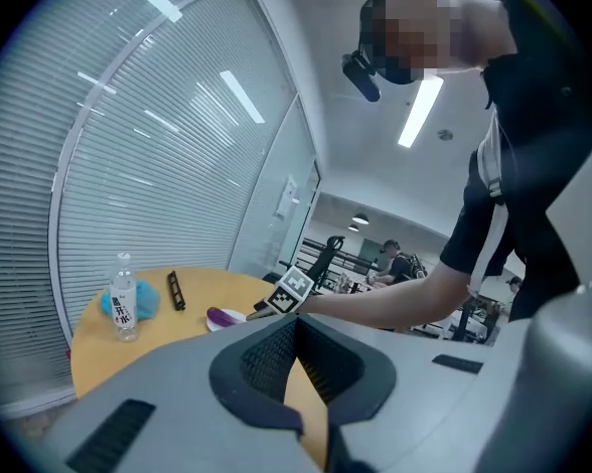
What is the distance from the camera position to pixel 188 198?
0.703 meters

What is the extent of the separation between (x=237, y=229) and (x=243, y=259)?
34.1cm

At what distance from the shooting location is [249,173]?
1083 millimetres

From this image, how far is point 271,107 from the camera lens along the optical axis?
0.979m

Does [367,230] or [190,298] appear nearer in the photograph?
[190,298]

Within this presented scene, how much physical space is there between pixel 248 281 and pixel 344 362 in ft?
3.051

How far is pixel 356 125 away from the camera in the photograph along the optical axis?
2.214 metres

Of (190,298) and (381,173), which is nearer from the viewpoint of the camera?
(190,298)

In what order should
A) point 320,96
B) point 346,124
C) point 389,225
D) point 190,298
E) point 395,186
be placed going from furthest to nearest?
point 389,225 > point 395,186 > point 346,124 > point 320,96 > point 190,298

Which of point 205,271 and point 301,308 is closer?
point 301,308

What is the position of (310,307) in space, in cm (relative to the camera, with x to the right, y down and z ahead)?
(3.2, 15.3, 31.0)

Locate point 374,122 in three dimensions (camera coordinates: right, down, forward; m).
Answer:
(1.292, -1.896, 2.010)

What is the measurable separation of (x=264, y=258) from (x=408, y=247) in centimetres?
450.3

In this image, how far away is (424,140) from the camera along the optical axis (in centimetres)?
185.0

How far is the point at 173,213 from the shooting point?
64.6cm

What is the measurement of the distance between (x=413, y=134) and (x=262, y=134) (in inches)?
75.81

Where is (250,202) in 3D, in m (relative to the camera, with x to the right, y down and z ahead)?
(-0.375, -0.277, 1.201)

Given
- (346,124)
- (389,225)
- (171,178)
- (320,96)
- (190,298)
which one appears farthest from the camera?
(389,225)

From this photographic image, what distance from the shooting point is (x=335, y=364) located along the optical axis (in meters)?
0.064

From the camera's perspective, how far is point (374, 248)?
14.291ft

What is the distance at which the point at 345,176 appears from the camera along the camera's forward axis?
3.106 meters

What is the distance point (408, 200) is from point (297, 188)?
8.209ft

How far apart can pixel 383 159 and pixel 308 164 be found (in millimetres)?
1800
